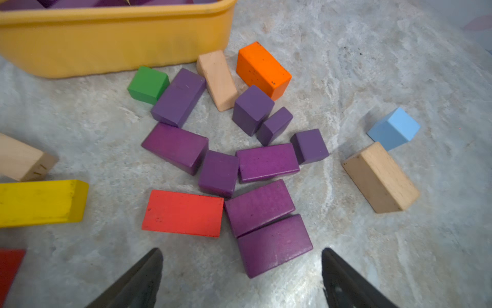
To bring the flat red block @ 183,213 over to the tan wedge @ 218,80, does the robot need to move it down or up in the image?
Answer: up
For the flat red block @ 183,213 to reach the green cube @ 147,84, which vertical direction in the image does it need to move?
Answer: up
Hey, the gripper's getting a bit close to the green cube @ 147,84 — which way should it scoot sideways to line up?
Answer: left
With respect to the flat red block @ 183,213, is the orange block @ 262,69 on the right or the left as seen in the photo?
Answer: right
